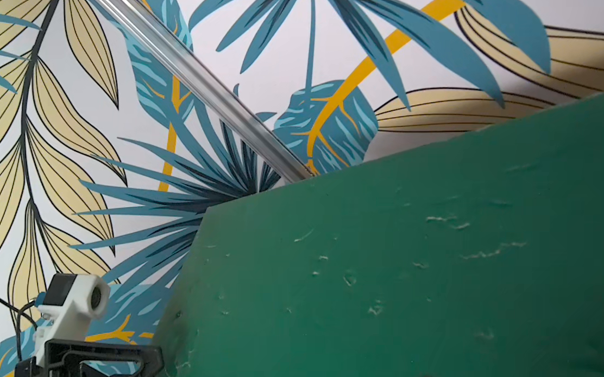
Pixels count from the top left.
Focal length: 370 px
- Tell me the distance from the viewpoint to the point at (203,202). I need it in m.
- 0.596m.
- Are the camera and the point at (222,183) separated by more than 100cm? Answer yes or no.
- No.
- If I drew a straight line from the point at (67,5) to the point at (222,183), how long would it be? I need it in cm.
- 34.8cm.
